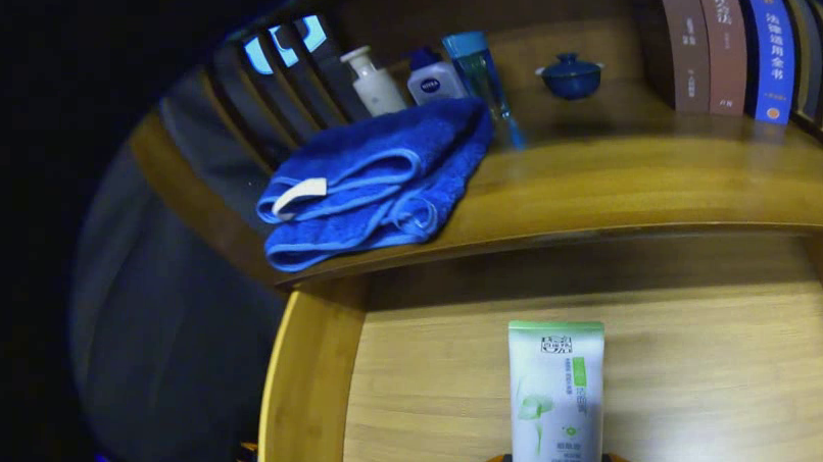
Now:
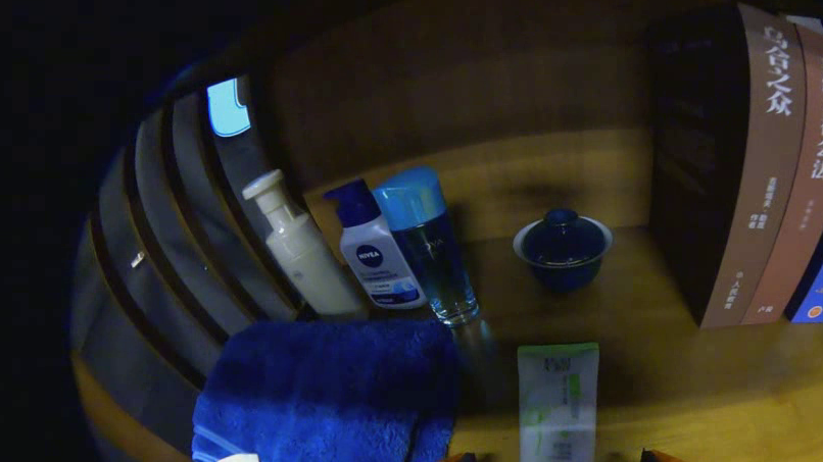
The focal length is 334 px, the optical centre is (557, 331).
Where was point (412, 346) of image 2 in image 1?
[465, 105]
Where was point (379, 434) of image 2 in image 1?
[438, 130]
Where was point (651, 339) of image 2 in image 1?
[637, 119]
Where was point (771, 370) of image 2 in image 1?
[732, 137]
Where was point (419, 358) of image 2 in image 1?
[469, 110]
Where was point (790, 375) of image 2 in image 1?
[749, 141]
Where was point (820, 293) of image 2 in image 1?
[769, 97]
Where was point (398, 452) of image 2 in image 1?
[448, 143]
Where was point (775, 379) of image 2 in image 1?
[735, 141]
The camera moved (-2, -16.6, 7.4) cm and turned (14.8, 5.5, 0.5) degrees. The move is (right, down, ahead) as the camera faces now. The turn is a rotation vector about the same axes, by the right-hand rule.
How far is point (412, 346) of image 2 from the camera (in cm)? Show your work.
In image 1: (465, 105)
Lens distortion: too large to triangulate
Estimated depth: about 17.4 cm
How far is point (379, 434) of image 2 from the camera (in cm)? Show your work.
In image 1: (438, 130)
Lens distortion: too large to triangulate
Estimated depth: about 13.4 cm
